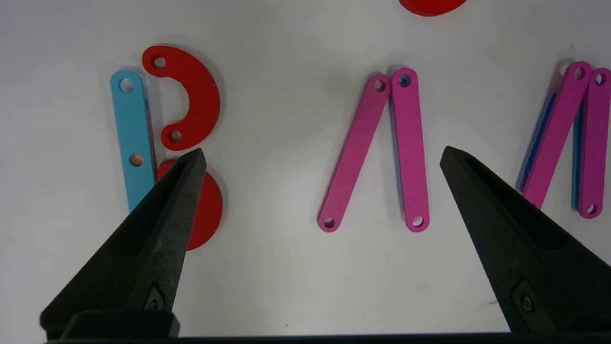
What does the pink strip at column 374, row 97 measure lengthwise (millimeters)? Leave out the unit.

128

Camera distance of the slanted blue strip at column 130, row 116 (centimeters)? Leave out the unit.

21

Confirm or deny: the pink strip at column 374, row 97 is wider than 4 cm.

no

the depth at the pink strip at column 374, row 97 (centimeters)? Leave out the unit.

23

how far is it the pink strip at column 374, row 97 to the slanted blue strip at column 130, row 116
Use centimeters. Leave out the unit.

17

